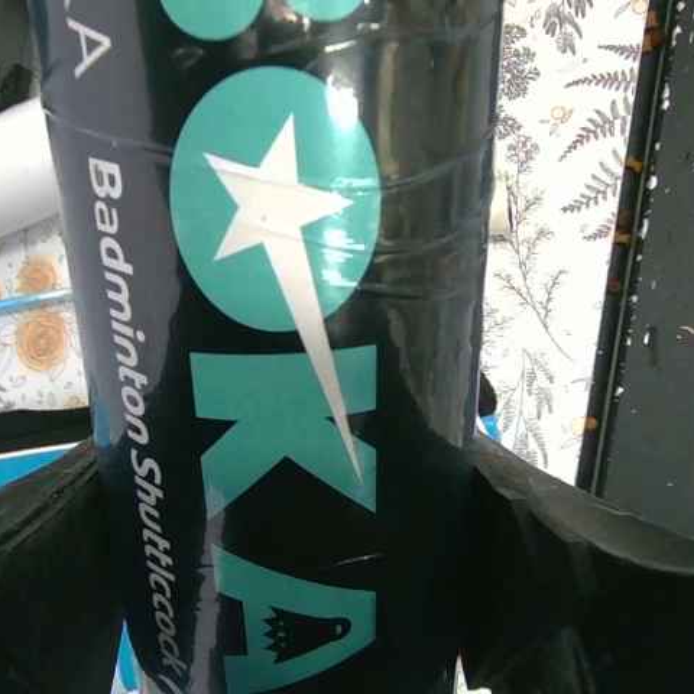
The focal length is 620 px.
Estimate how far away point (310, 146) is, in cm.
6.6
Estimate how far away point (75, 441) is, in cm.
38.0
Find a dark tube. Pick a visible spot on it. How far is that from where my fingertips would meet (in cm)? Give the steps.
Where the fingertips would meet: pixel (300, 432), depth: about 14.9 cm
Dark tube: pixel (269, 126), depth: about 6.5 cm
Ahead = object depth - fingertip depth = 6.5 - 14.9 = -8.4 cm
Right of the fingertips: about -0.2 cm
Down from the fingertips: about -4.3 cm
Distance = sqrt(ahead^2 + right^2 + down^2) = sqrt((-8.4)^2 + (-0.2)^2 + (-4.3)^2) = 9.4 cm
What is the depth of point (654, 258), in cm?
32.7
